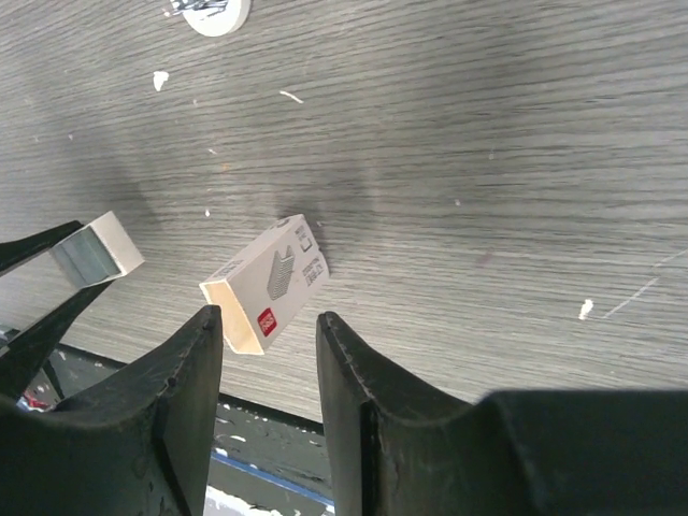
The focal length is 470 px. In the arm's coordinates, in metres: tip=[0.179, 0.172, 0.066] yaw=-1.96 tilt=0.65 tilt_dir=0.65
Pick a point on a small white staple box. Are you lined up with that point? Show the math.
Small white staple box: at (261, 287)
Spot straight below the gripper: (346, 244)
Error right in the picture: about -0.014 m
Error up in the picture: about -0.002 m
Picture right, in the arm's axes = (cos(yaw), sin(yaw)) = (cos(-1.96), sin(-1.96)) = (-0.379, -0.925)
Picture up, in the arm's axes = (-sin(yaw), cos(yaw)) = (0.925, -0.379)
Move = error right * picture right + error up * picture up = -0.014 * (-0.379, -0.925) + (-0.002) * (0.925, -0.379) = (0.003, 0.014) m
Goal = tip + move = (0.179, 0.172) + (0.003, 0.014) = (0.182, 0.186) m
Length of the move = sqrt(0.003^2 + 0.014^2) = 0.014 m
Lined up (within 0.02 m)? 0.014 < 0.02, so yes
